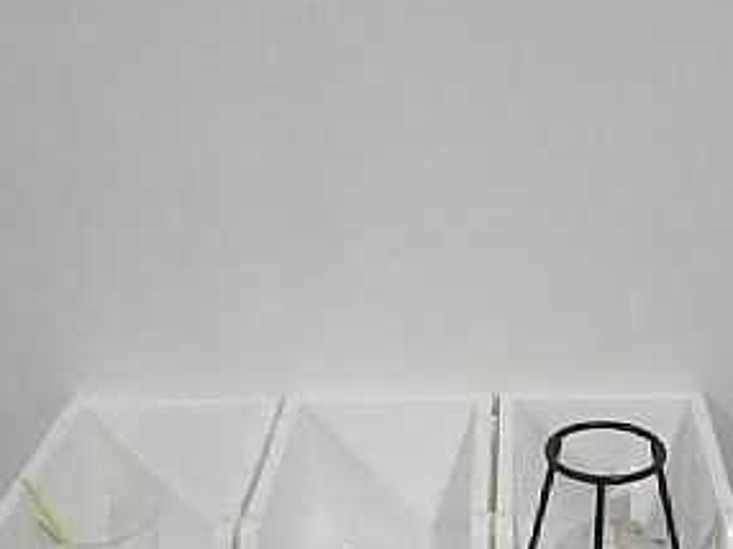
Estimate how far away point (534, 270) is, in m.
0.914
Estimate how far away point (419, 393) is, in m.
0.944
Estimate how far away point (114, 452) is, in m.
0.947
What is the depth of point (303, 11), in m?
0.833
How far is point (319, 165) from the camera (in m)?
0.874
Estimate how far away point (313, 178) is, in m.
0.877
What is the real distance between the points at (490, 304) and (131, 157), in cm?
26.9
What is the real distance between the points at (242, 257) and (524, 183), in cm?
20.7
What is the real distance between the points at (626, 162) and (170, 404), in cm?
37.9
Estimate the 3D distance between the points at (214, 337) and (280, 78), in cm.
19.6
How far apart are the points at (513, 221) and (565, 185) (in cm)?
4.5
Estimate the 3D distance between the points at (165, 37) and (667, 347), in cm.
41.2
